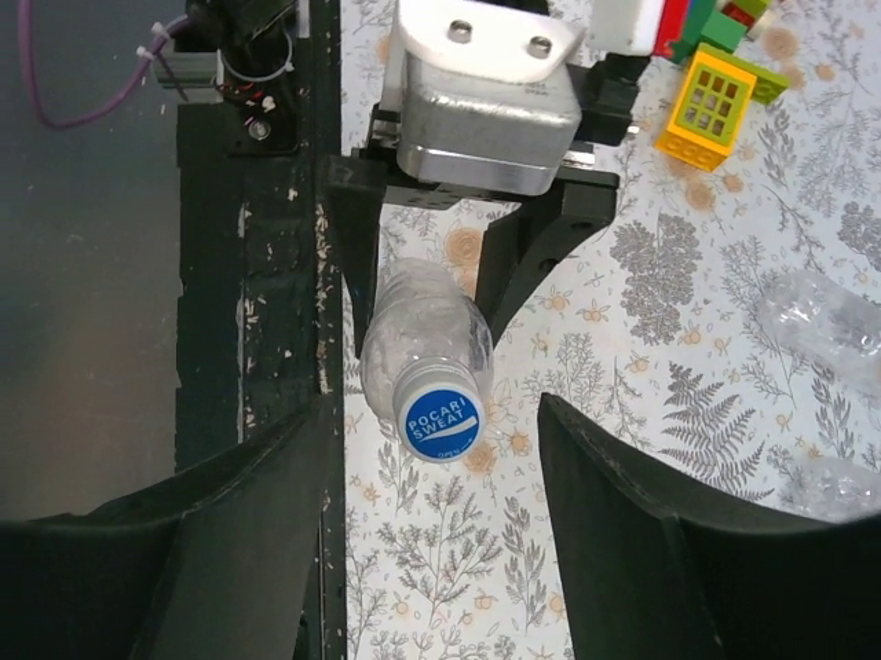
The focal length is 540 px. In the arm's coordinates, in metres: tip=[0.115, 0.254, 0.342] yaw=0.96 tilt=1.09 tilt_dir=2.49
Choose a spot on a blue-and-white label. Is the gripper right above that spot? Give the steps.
Blue-and-white label: pixel (442, 418)
Going straight down, the gripper lands at: (430, 412)
Gap right in the image ≈ 0.005 m
Gap up in the image ≈ -0.002 m
Image right, in the arm's axes = (cos(yaw), sin(yaw)) = (cos(0.96), sin(0.96)) = (0.574, 0.819)
Image up, in the arm's axes = (-sin(yaw), cos(yaw)) = (-0.819, 0.574)
Move = gap right × image right + gap up × image up = 0.005 × (0.574, 0.819) + (-0.002) × (-0.819, 0.574) = (0.005, 0.003) m
New position = tip + move = (0.115, 0.254) + (0.005, 0.003) = (0.120, 0.257) m
Distance to move = √(0.005² + 0.003²) = 0.006 m
Lined up (within 0.02 m)? 0.006 < 0.02, so yes
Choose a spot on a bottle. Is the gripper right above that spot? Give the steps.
Bottle: pixel (427, 356)
Going straight down, the gripper lands at: (430, 412)
Gap right in the image ≈ 0.001 m
Gap up in the image ≈ 0.023 m
Image right, in the arm's axes = (cos(yaw), sin(yaw)) = (cos(0.96), sin(0.96)) = (0.574, 0.819)
Image up, in the arm's axes = (-sin(yaw), cos(yaw)) = (-0.819, 0.574)
Move = gap right × image right + gap up × image up = 0.001 × (0.574, 0.819) + 0.023 × (-0.819, 0.574) = (-0.018, 0.014) m
New position = tip + move = (0.115, 0.254) + (-0.018, 0.014) = (0.097, 0.268) m
Distance to move = √((-0.018)² + 0.014²) = 0.023 m
Lined up (within 0.02 m)? 0.023 ≥ 0.02, so no
